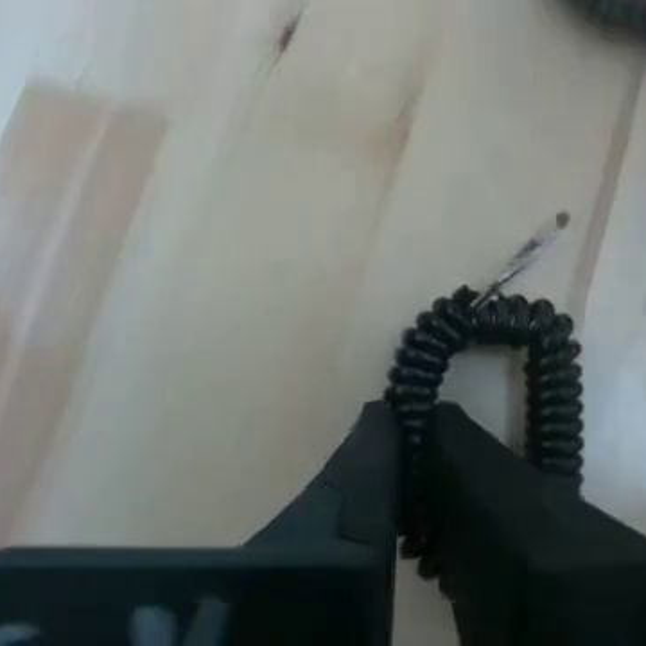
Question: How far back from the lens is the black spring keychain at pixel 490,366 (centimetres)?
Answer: 10.9

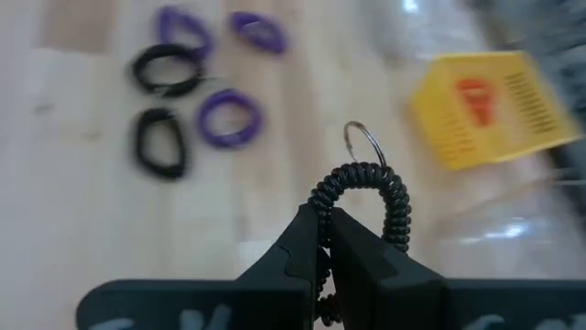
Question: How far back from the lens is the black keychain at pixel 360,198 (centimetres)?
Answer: 25.3

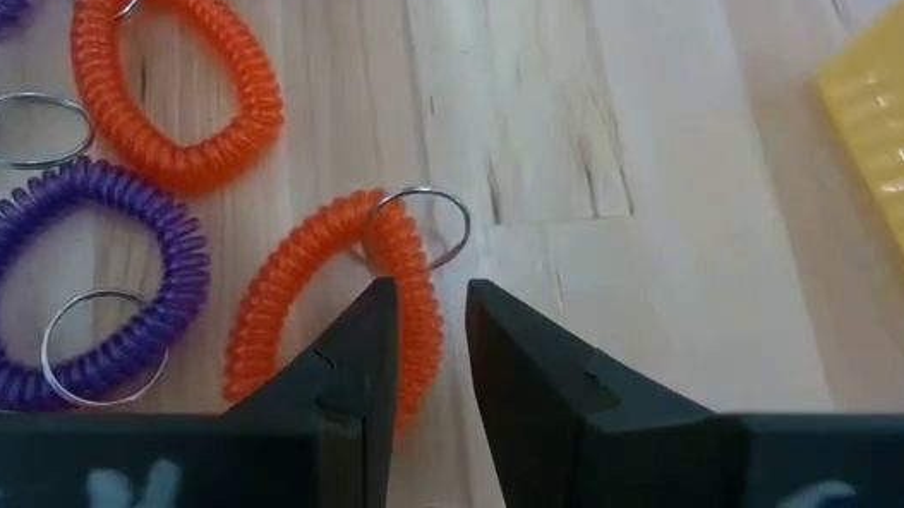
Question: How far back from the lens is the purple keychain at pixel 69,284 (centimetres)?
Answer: 11.9

